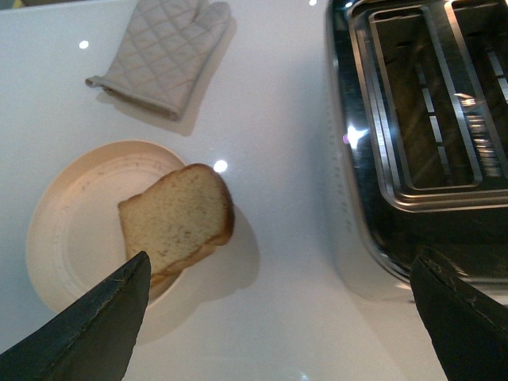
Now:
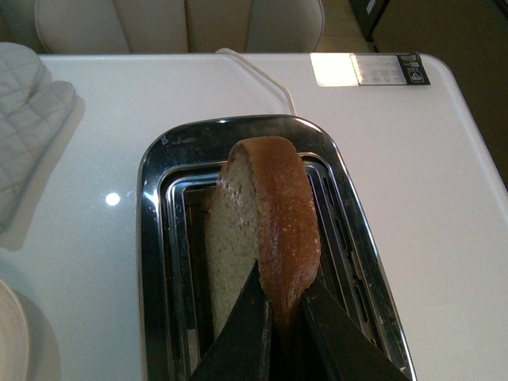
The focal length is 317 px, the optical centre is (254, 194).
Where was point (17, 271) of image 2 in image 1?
[189, 151]
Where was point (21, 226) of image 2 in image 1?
[190, 118]
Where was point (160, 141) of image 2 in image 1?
out of view
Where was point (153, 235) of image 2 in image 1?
[348, 49]
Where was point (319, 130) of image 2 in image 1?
out of view
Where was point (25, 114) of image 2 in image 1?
[194, 28]
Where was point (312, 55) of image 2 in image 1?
out of view
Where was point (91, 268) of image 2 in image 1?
[247, 152]
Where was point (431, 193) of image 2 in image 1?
out of view
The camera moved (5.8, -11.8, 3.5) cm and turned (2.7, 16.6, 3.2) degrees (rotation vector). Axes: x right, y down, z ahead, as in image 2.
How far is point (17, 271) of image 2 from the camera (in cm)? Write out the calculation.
Match in image 1: (189, 151)
Lens distortion: small
Without the rotation = (189, 151) rotated by (-2.7, -16.6, -3.2) degrees = (83, 169)
Parallax in y = 169 - 271 = -102 px
Pixels from centre = 169 - 194 = -25 px
Depth = (focal length · move down - pixels from centre · move ahead) / parallax = (317 · (-11.8) - (-25) · 3.5) / (-102) = (-3740.6 - (-87.5)) / (-102) = -3653.1 / (-102) = 35.8 cm
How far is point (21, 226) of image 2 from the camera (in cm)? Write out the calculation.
Match in image 1: (190, 118)
Lens distortion: small
Without the rotation = (190, 118) rotated by (-2.7, -16.6, -3.2) degrees = (82, 133)
Parallax in y = 133 - 226 = -93 px
Pixels from centre = 133 - 194 = -61 px
Depth = (focal length · move down - pixels from centre · move ahead) / parallax = (317 · (-11.8) - (-61) · 3.5) / (-93) = (-3740.6 - (-213.5)) / (-93) = -3527.1 / (-93) = 37.9 cm
